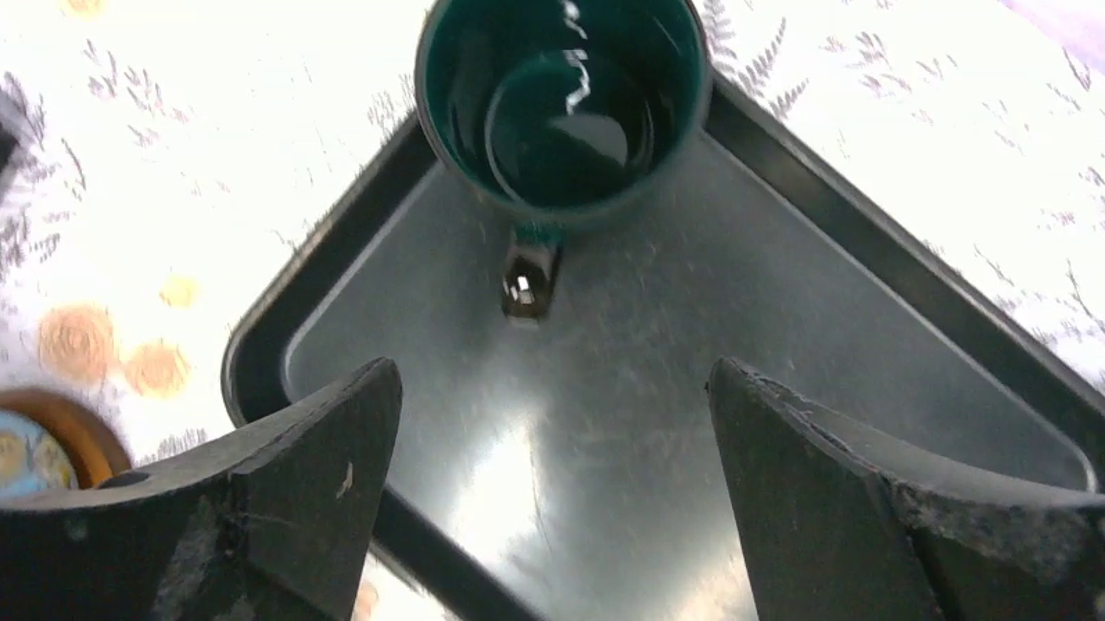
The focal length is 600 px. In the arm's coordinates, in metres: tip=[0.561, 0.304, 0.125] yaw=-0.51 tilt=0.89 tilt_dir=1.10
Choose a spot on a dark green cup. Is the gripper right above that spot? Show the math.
Dark green cup: at (562, 79)
Where the gripper would land: (570, 339)
Offset right in the picture ≈ -0.001 m
Offset up in the picture ≈ 0.108 m
Picture right, in the arm's axes = (cos(yaw), sin(yaw)) = (cos(-0.51), sin(-0.51)) = (0.873, -0.488)
Picture up, in the arm's axes = (-sin(yaw), cos(yaw)) = (0.488, 0.873)
Move = offset right × picture right + offset up × picture up = -0.001 × (0.873, -0.488) + 0.108 × (0.488, 0.873) = (0.052, 0.095) m
New position = tip + move = (0.561, 0.304) + (0.052, 0.095) = (0.613, 0.399) m
Distance to move = √(0.052² + 0.095²) = 0.108 m
Lined up (within 0.02 m)? 0.108 ≥ 0.02, so no
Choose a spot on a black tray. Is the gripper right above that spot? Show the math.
Black tray: at (558, 492)
Where the gripper would land: (570, 339)
Offset right in the picture ≈ -0.005 m
Offset up in the picture ≈ -0.068 m
Picture right, in the arm's axes = (cos(yaw), sin(yaw)) = (cos(-0.51), sin(-0.51)) = (0.873, -0.488)
Picture up, in the arm's axes = (-sin(yaw), cos(yaw)) = (0.488, 0.873)
Move = offset right × picture right + offset up × picture up = -0.005 × (0.873, -0.488) + (-0.068) × (0.488, 0.873) = (-0.038, -0.057) m
New position = tip + move = (0.561, 0.304) + (-0.038, -0.057) = (0.523, 0.247) m
Distance to move = √((-0.038)² + (-0.057)²) = 0.069 m
Lined up (within 0.02 m)? 0.069 ≥ 0.02, so no
